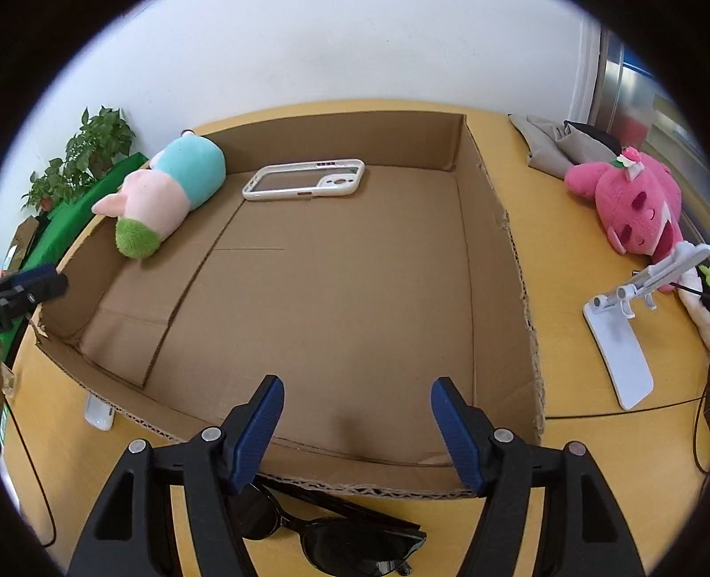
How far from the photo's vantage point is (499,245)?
0.14 metres

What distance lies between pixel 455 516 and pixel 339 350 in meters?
0.13

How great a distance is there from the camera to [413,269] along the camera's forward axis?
0.22 metres

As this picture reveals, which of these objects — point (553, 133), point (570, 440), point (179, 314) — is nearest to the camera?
point (570, 440)

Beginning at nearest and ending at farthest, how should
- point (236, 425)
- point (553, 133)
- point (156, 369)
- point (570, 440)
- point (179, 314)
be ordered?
point (236, 425) → point (570, 440) → point (156, 369) → point (179, 314) → point (553, 133)

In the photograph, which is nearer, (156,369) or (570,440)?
(570,440)

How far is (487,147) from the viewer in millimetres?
382

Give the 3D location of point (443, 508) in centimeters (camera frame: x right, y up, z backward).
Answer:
(4.9, -11.6, -12.3)

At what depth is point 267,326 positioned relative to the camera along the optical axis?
202mm

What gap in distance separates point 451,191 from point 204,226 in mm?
296

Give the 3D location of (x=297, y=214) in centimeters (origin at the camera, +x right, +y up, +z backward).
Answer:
(-6.5, 10.2, -27.7)

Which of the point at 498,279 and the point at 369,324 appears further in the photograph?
the point at 369,324

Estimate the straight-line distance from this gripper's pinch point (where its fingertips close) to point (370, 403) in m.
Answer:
0.04

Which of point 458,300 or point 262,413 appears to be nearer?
point 262,413

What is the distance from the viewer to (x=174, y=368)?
18.5 centimetres

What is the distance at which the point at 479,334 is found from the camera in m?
0.17

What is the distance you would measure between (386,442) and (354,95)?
2.737 feet

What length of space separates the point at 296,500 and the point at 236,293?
0.17 metres

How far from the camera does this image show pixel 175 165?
0.768 feet

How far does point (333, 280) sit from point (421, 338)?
85 mm

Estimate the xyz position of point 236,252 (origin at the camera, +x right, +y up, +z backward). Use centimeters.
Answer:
(-12.3, 5.7, -25.3)

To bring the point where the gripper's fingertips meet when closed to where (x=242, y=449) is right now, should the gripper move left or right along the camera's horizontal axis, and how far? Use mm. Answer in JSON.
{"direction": "left", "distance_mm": 35}

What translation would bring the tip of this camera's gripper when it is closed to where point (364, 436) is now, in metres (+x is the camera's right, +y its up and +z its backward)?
(0.003, -0.038, -0.021)

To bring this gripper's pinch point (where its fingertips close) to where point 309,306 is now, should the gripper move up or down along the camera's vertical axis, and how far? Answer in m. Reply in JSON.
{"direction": "up", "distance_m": 0.038}

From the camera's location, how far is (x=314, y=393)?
0.17m

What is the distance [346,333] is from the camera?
0.629 ft

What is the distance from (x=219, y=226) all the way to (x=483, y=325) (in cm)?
29.1
